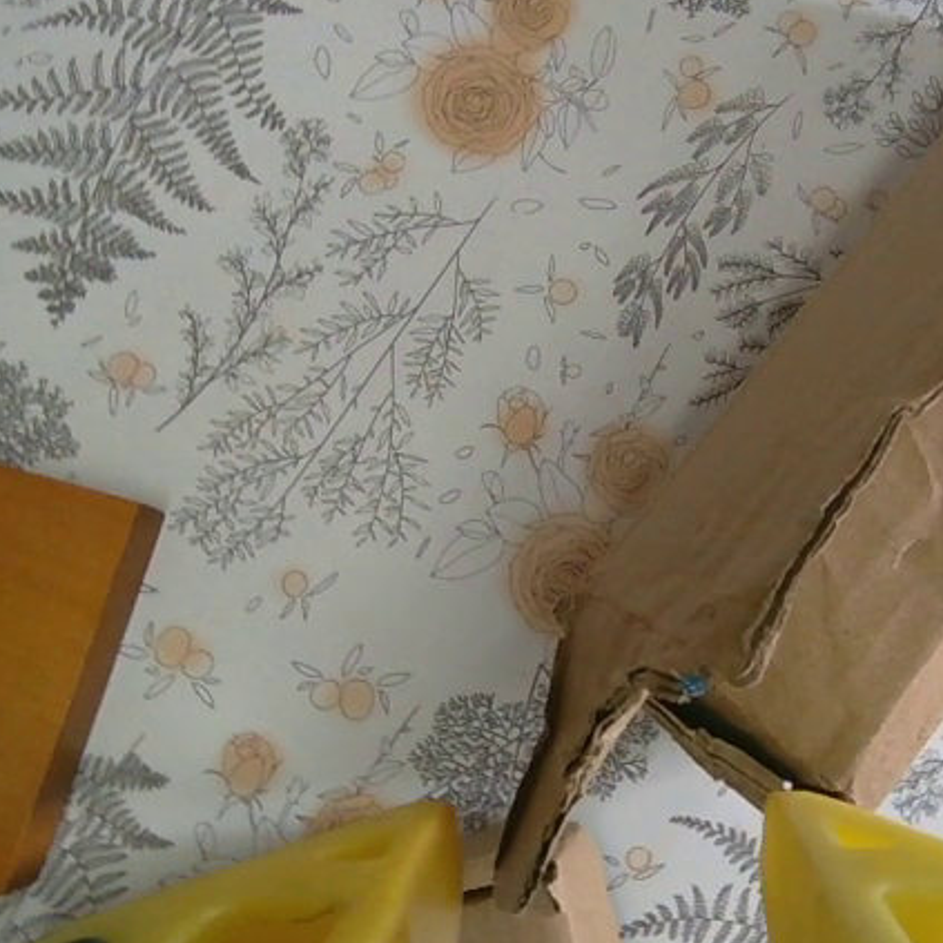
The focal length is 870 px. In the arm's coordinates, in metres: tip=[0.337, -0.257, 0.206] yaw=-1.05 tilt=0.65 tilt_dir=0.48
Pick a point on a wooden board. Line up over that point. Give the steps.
Wooden board: pixel (12, 571)
Going straight down, the gripper lands at: (590, 746)
Gap right in the image ≈ -0.175 m
Gap up in the image ≈ 0.055 m
Image right, in the arm's axes = (cos(yaw), sin(yaw)) = (cos(-1.05), sin(-1.05)) = (0.498, -0.867)
Image up, in the arm's axes = (-sin(yaw), cos(yaw)) = (0.867, 0.498)
Move = gap right × image right + gap up × image up = -0.175 × (0.498, -0.867) + 0.055 × (0.867, 0.498) = (-0.039, 0.179) m
Target = tip + move = (0.337, -0.257) + (-0.039, 0.179) = (0.298, -0.078) m
Length of the move = √((-0.039)² + 0.179²) = 0.183 m
Already lined up (within 0.02 m)? 0.183 ≥ 0.02, so no
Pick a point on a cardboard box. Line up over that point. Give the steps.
Cardboard box: pixel (868, 516)
Going straight down, the gripper lands at: (590, 746)
Gap right in the image ≈ 0.038 m
Gap up in the image ≈ 0.040 m
Image right, in the arm's axes = (cos(yaw), sin(yaw)) = (cos(-1.05), sin(-1.05)) = (0.498, -0.867)
Image up, in the arm's axes = (-sin(yaw), cos(yaw)) = (0.867, 0.498)
Move = gap right × image right + gap up × image up = 0.038 × (0.498, -0.867) + 0.040 × (0.867, 0.498) = (0.054, -0.013) m
Target = tip + move = (0.337, -0.257) + (0.054, -0.013) = (0.391, -0.270) m
Length of the move = √(0.054² + (-0.013)²) = 0.056 m
Already lined up (within 0.02 m)? 0.056 ≥ 0.02, so no
